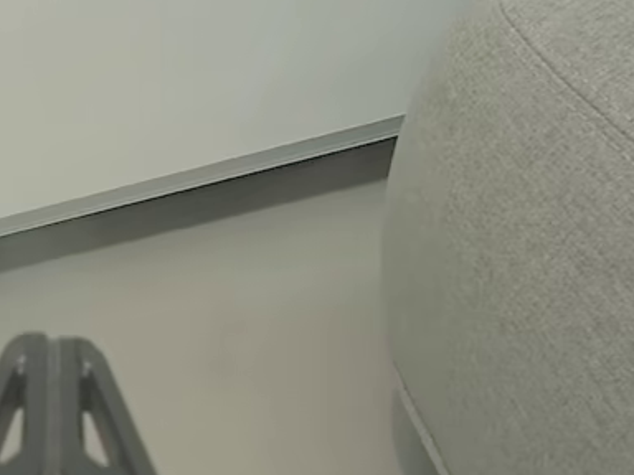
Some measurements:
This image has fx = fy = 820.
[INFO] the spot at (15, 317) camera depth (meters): 0.71
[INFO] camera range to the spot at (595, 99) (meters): 0.32
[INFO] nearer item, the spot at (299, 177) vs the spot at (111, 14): spot at (111, 14)
